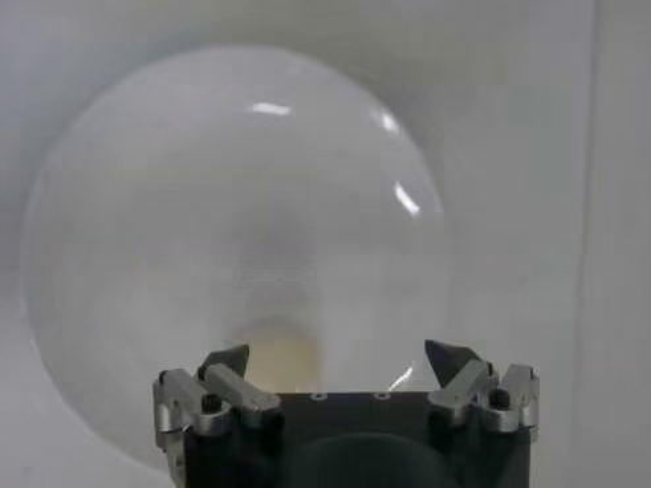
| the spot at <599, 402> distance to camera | 19 inches |
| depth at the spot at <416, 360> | 15 inches |
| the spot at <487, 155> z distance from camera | 16 inches |
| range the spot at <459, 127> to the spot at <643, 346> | 13 inches |
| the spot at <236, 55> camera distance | 12 inches |
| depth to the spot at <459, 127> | 16 inches |
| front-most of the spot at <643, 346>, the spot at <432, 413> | the spot at <432, 413> |
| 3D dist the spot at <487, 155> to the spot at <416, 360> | 8 inches |
